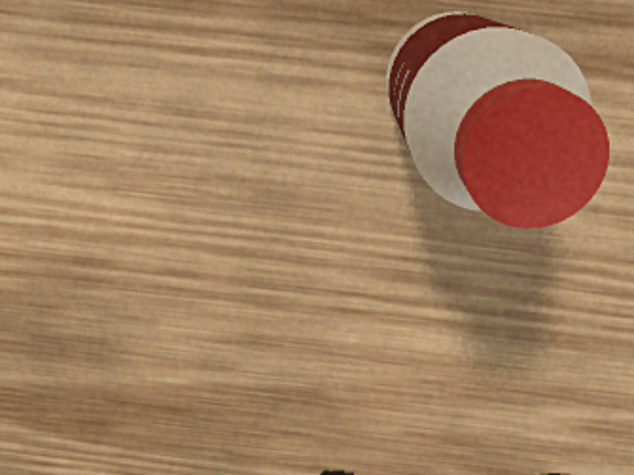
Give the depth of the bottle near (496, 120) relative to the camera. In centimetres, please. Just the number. 16.6
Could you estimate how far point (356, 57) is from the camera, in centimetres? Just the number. 28.8
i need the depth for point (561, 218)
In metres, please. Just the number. 0.173
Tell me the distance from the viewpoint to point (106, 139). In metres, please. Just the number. 0.299
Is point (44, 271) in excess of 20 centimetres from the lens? Yes.
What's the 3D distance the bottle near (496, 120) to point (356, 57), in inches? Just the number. 5.1
